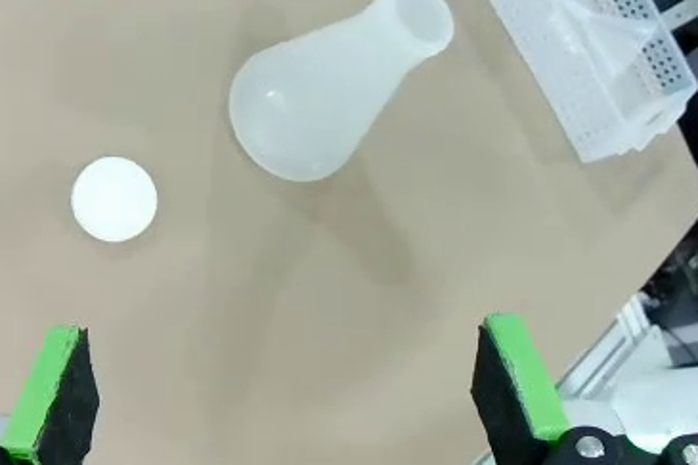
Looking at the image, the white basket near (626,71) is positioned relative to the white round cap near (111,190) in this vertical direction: up.
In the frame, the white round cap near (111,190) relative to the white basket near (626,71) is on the left.
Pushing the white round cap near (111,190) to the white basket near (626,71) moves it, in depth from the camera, farther
